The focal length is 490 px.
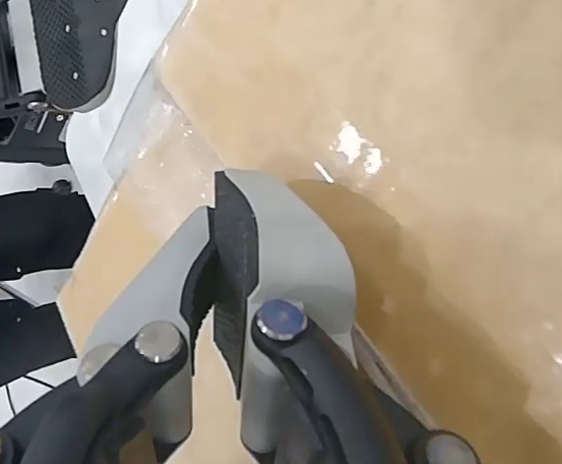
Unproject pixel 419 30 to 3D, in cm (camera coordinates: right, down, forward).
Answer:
(3.2, -4.7, 11.5)

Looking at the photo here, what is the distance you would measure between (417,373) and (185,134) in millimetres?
97

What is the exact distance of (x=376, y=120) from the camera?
4.82 inches

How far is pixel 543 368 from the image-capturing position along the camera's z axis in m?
0.098

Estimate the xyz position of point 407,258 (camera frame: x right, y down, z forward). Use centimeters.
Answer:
(2.6, 0.6, 11.2)

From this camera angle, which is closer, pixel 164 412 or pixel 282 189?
pixel 164 412

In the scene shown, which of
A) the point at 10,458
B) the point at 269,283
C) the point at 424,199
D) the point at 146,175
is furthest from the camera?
the point at 146,175

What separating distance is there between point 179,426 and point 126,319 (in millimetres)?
20

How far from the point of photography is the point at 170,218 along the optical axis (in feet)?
0.539

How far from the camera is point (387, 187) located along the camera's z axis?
0.120 meters

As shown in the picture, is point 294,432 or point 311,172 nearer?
point 294,432

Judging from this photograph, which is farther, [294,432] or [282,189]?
[282,189]

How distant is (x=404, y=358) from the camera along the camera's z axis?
0.115m

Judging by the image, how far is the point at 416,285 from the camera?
0.111 metres

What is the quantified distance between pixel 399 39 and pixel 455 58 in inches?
0.58

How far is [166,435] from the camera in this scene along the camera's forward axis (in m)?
0.080

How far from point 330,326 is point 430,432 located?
23 mm

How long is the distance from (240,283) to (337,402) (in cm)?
3.4

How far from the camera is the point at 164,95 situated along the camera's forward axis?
0.164 m

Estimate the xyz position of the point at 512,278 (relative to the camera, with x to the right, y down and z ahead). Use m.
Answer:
(0.045, 0.009, 0.102)

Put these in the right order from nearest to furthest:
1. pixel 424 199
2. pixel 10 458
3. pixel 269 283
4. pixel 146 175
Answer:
pixel 10 458 → pixel 269 283 → pixel 424 199 → pixel 146 175

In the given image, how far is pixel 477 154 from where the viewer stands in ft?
0.363
